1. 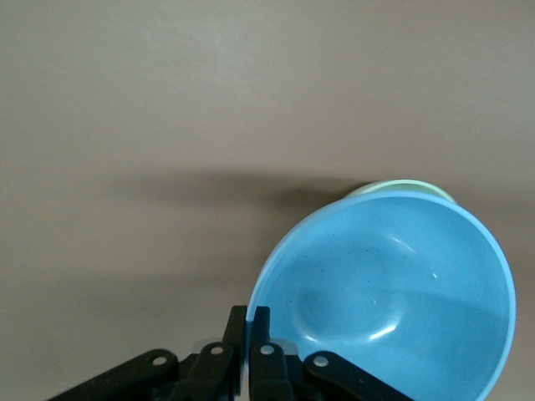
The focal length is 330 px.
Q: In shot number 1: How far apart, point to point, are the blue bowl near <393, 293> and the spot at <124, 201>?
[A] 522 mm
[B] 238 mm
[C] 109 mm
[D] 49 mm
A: [B]
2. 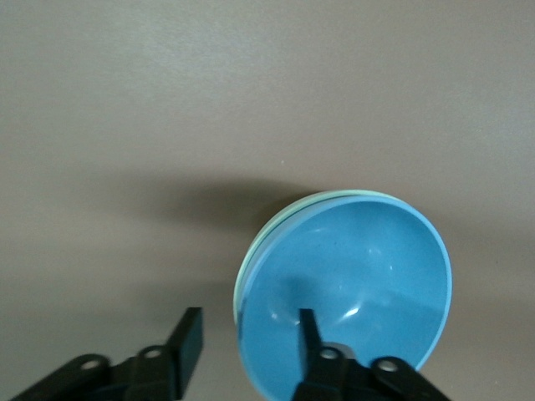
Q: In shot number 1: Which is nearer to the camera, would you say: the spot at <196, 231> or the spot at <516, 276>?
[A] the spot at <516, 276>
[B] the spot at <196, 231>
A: [B]
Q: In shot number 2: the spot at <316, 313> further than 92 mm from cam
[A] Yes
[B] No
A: [A]
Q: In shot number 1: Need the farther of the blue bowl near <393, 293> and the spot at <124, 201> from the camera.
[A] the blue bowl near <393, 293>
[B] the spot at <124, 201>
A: [B]
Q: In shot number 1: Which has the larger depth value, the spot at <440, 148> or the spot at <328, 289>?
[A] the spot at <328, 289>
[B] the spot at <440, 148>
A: [B]
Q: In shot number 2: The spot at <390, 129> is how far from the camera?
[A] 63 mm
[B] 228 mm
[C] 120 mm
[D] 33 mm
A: [B]
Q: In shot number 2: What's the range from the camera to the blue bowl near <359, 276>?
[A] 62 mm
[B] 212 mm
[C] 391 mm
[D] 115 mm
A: [B]
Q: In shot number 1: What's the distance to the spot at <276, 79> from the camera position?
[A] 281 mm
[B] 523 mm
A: [A]
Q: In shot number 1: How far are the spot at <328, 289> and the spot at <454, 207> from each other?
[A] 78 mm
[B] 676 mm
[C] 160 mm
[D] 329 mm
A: [A]
